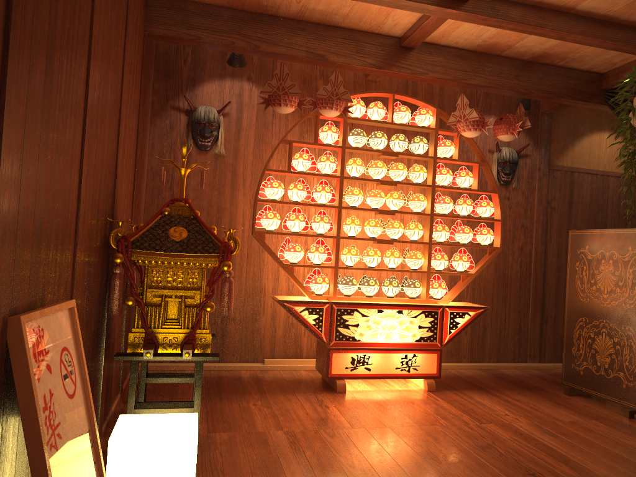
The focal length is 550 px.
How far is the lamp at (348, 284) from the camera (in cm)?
407.5
